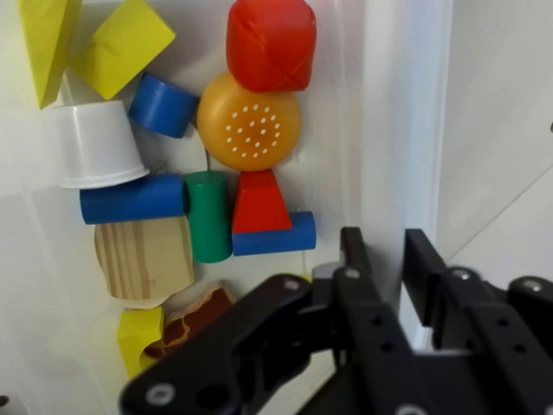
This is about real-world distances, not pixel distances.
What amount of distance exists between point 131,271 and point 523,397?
0.286m

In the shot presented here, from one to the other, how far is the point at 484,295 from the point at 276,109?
194 mm

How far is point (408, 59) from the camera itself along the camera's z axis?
14.3 centimetres

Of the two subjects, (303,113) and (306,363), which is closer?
(306,363)

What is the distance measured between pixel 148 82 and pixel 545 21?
0.298 m

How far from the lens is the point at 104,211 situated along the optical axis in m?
0.267

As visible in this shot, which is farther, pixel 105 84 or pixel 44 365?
pixel 44 365

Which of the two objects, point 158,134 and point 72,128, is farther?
point 158,134

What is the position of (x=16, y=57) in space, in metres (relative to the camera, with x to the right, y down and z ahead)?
(-0.152, -0.088, 0.260)

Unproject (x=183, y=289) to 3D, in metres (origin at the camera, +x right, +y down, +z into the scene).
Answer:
(-0.073, 0.065, 0.340)

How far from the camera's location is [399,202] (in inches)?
6.24

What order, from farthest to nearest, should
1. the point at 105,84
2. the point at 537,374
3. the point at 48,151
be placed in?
the point at 48,151
the point at 105,84
the point at 537,374

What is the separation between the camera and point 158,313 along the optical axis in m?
0.332

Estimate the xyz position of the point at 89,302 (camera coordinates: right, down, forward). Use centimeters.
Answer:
(-14.2, 7.3, 33.3)

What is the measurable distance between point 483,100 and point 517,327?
0.943ft

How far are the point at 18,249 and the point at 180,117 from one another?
0.493 feet

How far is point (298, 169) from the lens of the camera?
0.322 metres

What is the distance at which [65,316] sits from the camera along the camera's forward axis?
13.14 inches

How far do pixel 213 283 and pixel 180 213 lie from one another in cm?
8.3

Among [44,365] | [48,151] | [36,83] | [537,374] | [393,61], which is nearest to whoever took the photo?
[537,374]

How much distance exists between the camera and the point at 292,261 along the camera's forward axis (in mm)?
351

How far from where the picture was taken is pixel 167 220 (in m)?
0.303

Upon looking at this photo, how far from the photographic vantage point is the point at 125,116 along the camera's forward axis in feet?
0.843
